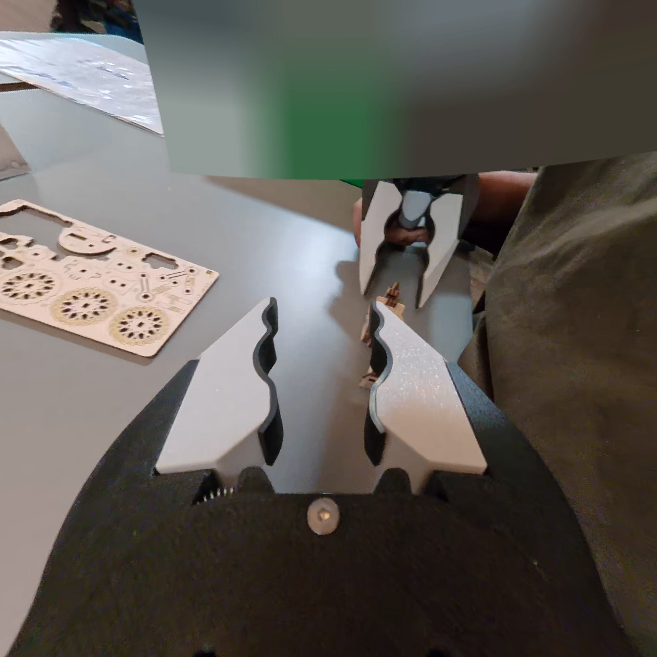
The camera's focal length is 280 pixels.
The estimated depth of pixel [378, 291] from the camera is 28.0 cm.
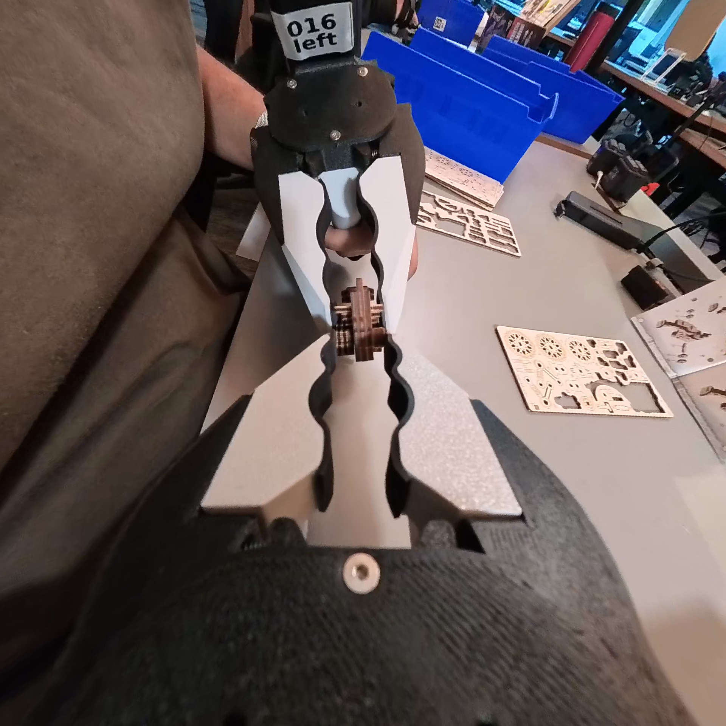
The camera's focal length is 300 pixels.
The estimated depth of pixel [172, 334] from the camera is 17.1 cm.
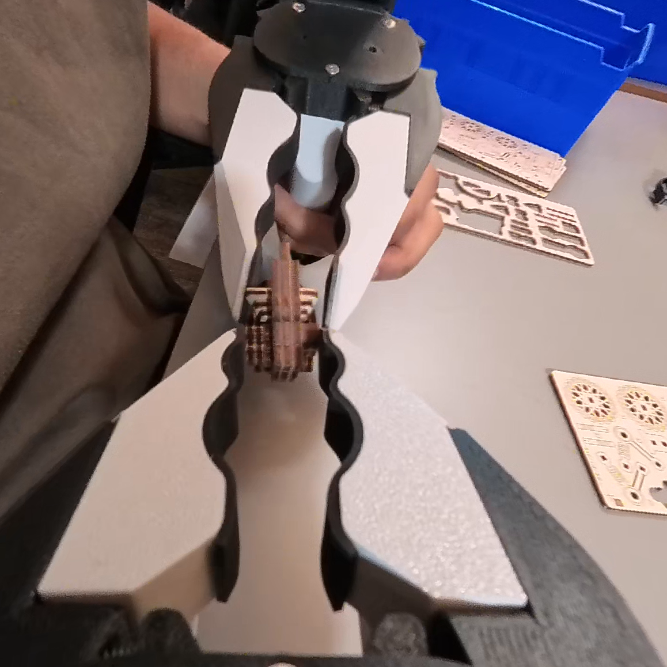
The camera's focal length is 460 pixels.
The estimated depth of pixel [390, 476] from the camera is 8.1 cm.
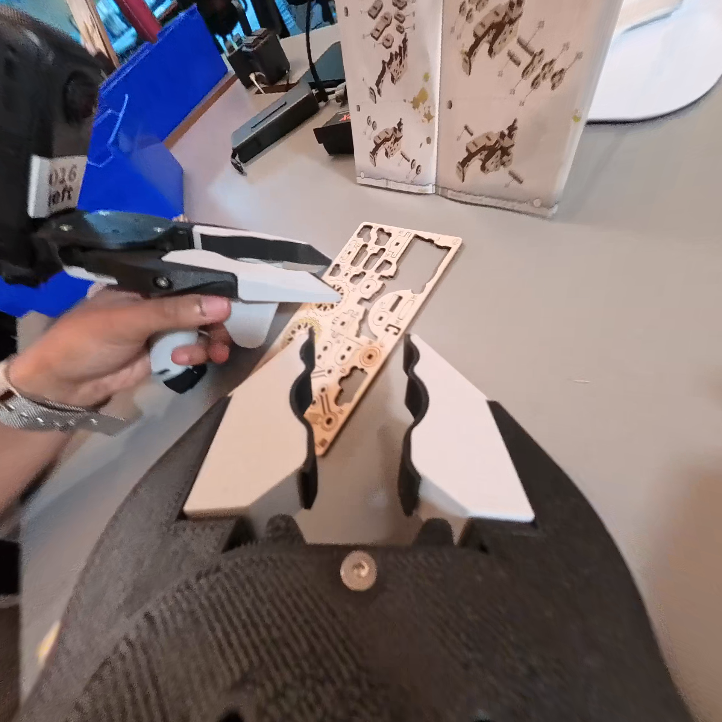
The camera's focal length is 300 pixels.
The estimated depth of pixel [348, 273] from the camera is 23.2 cm.
